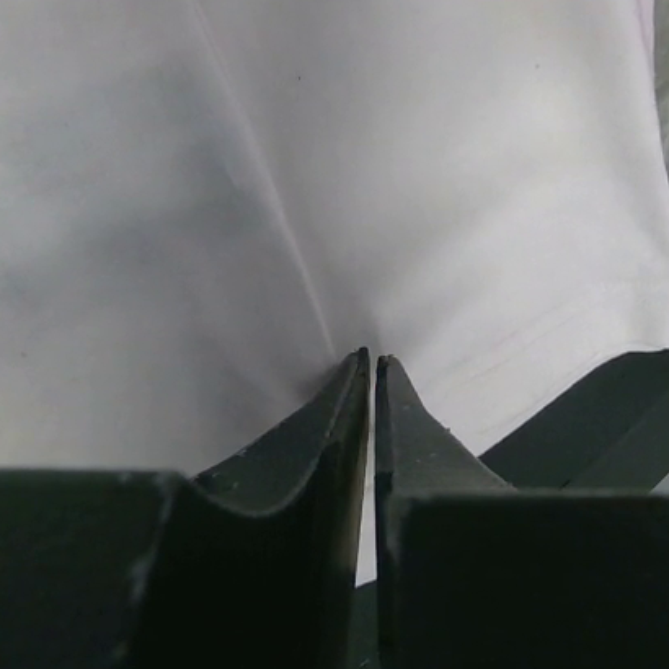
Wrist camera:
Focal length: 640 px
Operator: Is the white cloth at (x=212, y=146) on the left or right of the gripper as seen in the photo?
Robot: left
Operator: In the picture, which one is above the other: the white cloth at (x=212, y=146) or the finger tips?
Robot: the white cloth at (x=212, y=146)
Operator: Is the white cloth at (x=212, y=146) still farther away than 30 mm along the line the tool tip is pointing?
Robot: no
